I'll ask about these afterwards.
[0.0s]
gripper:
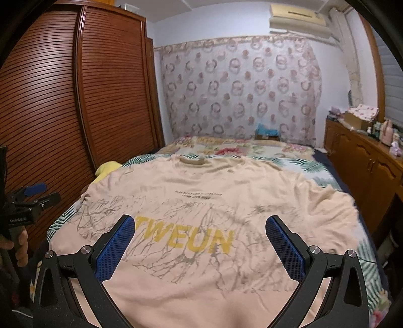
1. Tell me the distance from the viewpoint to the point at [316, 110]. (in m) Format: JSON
{"answer_m": 1.501}
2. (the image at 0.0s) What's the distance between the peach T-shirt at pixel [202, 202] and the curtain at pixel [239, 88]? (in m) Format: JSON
{"answer_m": 1.949}
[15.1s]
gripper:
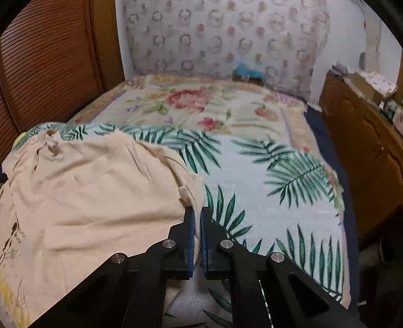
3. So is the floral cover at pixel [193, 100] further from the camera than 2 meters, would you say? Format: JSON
{"answer": false}
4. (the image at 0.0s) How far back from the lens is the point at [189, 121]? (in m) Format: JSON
{"answer_m": 2.221}
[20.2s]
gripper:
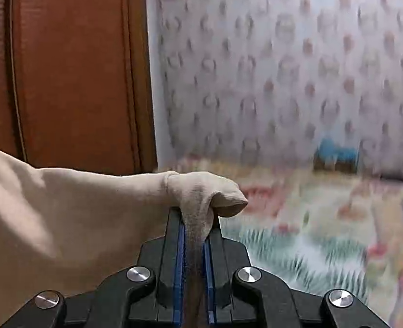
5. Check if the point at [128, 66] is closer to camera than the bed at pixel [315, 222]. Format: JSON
{"answer": false}
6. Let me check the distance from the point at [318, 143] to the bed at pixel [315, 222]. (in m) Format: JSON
{"answer_m": 1.172}
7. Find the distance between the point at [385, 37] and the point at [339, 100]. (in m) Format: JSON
{"answer_m": 0.589}
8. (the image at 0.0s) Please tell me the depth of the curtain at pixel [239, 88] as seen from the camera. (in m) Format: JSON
{"answer_m": 1.786}
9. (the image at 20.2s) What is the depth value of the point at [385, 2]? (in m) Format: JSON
{"answer_m": 1.594}
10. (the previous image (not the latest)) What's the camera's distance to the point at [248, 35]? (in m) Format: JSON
{"answer_m": 1.247}
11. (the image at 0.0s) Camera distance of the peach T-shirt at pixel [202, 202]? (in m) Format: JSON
{"answer_m": 0.299}
